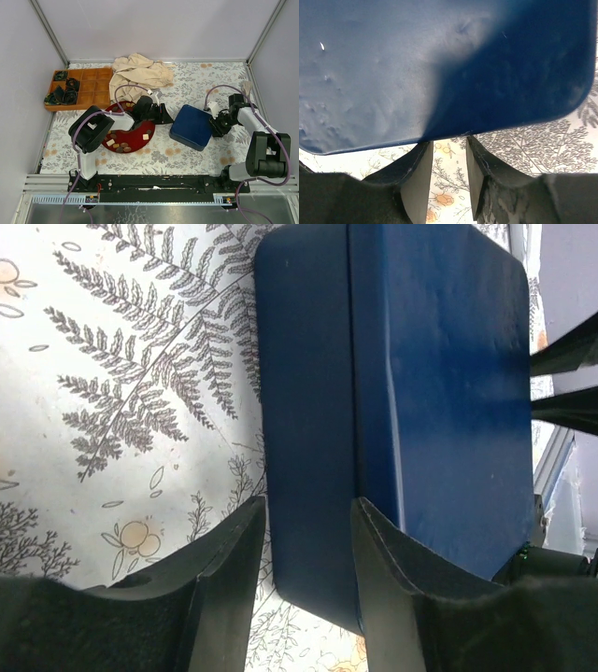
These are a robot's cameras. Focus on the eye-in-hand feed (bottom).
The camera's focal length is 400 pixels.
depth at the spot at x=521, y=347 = 9.9in.
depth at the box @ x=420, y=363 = 6.3in.
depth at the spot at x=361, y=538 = 4.8in.
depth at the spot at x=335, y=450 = 6.2in.
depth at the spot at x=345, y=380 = 6.0in.
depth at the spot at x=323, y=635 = 8.7in.
